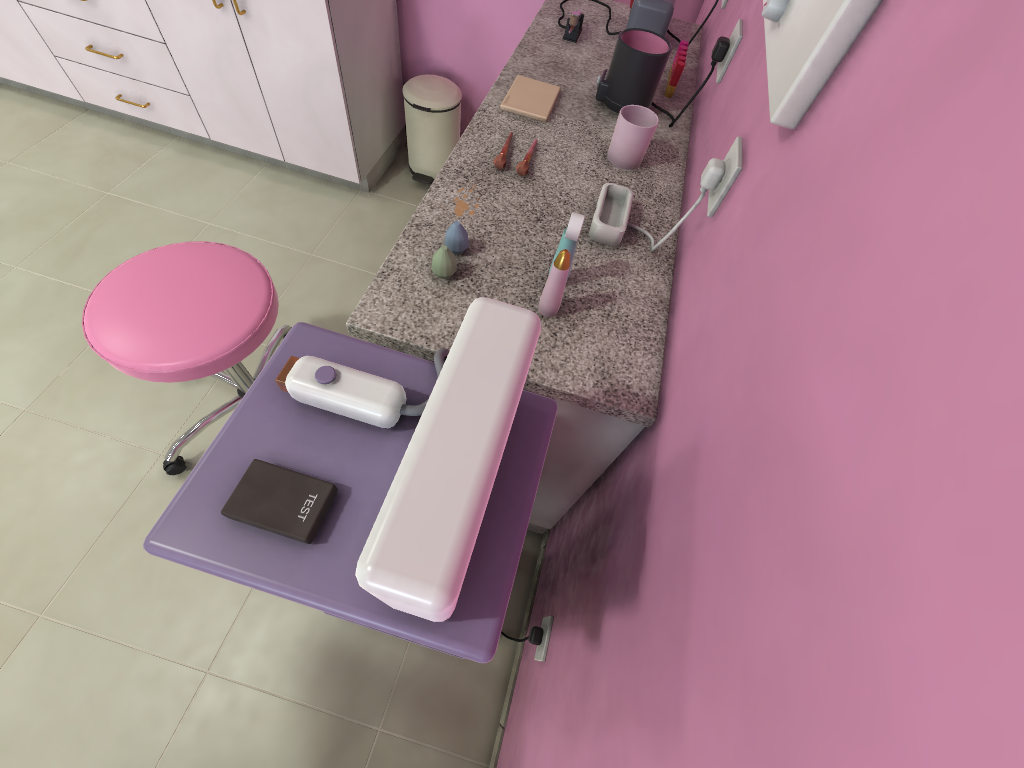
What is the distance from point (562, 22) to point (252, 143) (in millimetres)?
1430

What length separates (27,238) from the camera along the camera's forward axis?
1691 millimetres

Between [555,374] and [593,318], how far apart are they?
5.16 inches

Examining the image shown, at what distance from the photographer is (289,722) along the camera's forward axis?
3.551ft

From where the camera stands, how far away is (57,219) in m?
1.754

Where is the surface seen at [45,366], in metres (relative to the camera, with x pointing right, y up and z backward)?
(-1.521, 0.057, -1.450)

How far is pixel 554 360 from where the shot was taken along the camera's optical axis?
67.0 centimetres

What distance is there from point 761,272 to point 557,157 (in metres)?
0.613

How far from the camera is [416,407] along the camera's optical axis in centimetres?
50.2

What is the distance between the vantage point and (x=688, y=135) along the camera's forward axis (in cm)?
103.9

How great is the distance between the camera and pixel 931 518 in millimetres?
207

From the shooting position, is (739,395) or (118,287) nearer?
(739,395)

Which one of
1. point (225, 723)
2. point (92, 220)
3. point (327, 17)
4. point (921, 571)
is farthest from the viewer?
point (92, 220)

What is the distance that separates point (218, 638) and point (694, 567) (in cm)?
128.0

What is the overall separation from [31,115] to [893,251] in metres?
3.208

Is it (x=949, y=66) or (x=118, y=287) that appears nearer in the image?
(x=949, y=66)

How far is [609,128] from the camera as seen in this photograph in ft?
3.316

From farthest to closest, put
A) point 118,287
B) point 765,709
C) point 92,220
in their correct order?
1. point 92,220
2. point 118,287
3. point 765,709

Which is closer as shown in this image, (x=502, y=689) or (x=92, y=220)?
(x=502, y=689)

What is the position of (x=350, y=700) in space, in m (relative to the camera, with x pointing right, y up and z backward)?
(-0.406, -0.796, -1.119)

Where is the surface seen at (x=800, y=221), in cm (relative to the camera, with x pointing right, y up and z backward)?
(26.7, 15.0, -41.2)

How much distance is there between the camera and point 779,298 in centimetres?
40.7

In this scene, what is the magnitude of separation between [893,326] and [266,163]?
2475mm
